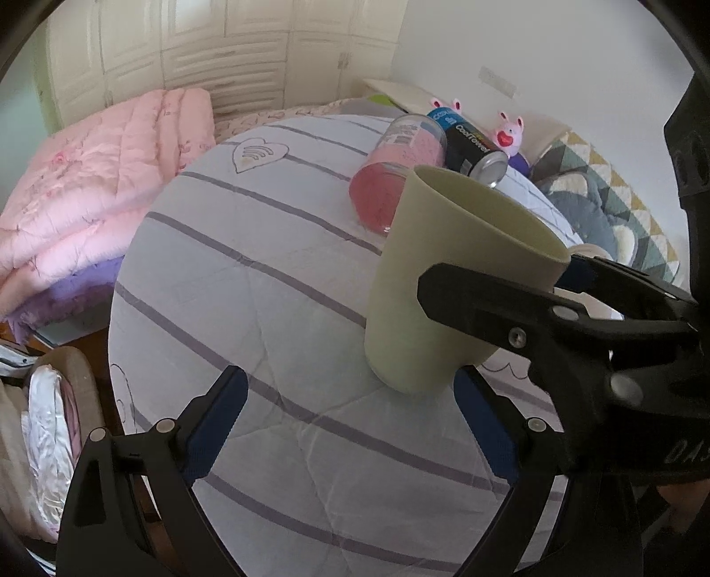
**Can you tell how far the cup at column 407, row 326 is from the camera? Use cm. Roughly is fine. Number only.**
11

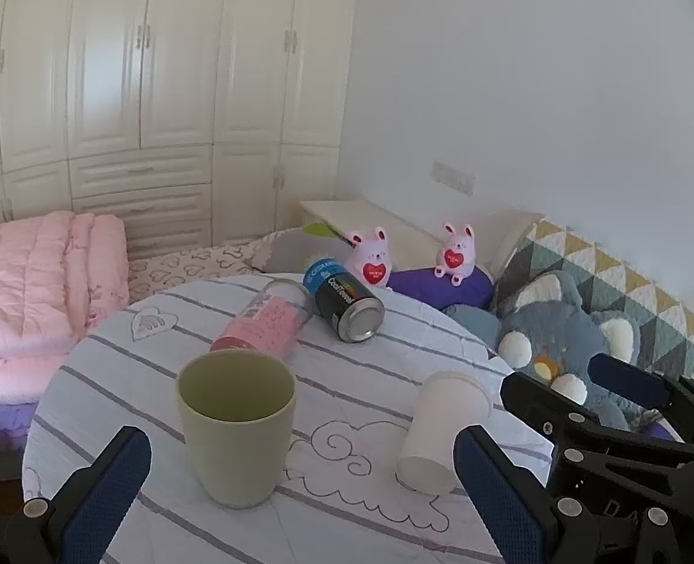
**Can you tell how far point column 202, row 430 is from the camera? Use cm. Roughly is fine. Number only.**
19

